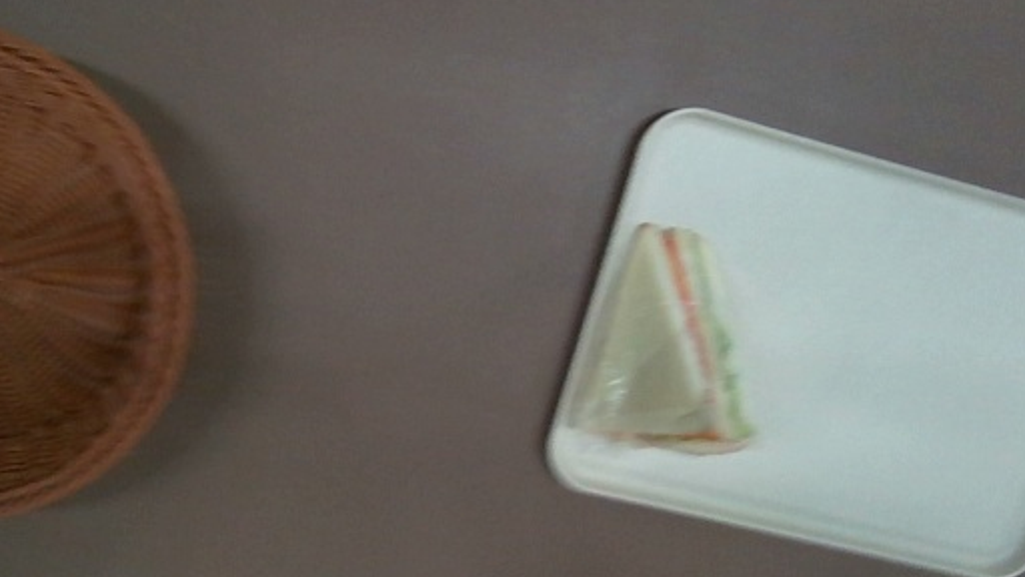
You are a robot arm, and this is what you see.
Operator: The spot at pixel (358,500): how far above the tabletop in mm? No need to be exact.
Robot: Its height is 0mm.
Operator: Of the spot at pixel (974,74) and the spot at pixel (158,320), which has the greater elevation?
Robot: The spot at pixel (158,320) is higher.
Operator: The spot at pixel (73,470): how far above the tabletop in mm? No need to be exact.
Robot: It's 64mm up.
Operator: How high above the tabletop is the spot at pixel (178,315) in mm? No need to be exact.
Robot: Its height is 52mm.
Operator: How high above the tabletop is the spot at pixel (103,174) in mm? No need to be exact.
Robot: It's 19mm up.
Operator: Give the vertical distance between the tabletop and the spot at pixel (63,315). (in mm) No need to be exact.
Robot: Its height is 16mm.
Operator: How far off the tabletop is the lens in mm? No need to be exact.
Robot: The camera is at 508mm.
